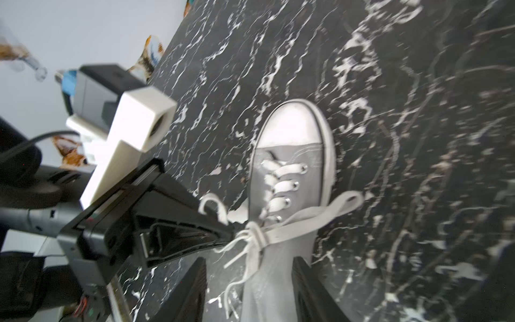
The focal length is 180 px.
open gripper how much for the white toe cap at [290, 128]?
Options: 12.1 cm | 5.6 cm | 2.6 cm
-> 5.6 cm
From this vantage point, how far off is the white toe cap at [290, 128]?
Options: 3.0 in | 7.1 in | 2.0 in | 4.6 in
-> 7.1 in
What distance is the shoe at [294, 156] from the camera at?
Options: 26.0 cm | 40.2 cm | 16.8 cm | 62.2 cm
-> 16.8 cm
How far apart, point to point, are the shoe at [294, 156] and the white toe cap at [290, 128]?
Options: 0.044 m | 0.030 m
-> 0.030 m
